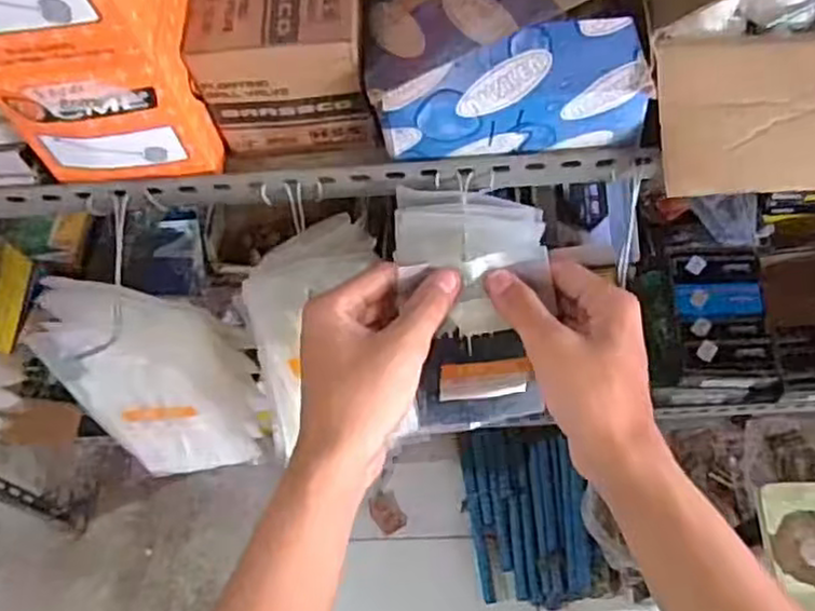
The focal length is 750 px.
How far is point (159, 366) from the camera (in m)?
0.586
